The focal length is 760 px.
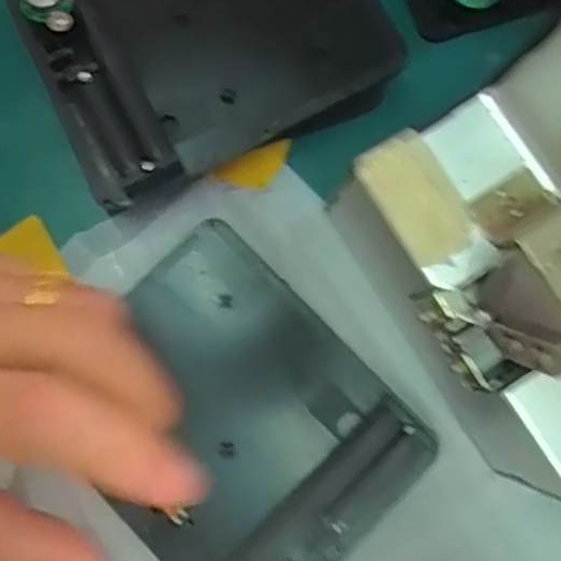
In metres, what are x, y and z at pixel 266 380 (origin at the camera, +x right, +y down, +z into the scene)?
(-0.006, 0.041, 0.316)

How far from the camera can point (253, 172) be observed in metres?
0.321

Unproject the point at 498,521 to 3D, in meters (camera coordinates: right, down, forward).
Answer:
(0.085, 0.094, 0.313)

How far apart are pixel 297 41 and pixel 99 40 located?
0.079m

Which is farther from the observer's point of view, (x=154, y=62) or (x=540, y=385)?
(x=154, y=62)

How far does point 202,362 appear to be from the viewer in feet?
1.028

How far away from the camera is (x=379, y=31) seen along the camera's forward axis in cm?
29.5

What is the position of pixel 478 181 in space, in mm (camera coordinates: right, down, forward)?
(64, -32, 248)

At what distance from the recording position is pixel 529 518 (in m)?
0.311

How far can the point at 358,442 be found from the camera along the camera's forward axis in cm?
30.5

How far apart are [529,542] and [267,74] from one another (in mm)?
209

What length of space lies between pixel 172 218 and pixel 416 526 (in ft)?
0.517

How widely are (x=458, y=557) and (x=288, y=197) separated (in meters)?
0.157

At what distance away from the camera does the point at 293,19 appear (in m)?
0.299

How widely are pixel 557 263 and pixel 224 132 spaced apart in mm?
135

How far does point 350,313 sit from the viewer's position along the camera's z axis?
0.316 metres

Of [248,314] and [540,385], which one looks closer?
[540,385]

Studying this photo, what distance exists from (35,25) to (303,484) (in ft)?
0.690

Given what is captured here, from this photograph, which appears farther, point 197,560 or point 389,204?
point 197,560

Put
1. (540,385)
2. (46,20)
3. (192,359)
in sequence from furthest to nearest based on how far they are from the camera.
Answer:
(192,359), (46,20), (540,385)

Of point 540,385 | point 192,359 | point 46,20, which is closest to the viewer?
point 540,385

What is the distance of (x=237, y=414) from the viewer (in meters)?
0.313

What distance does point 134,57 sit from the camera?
0.294 m
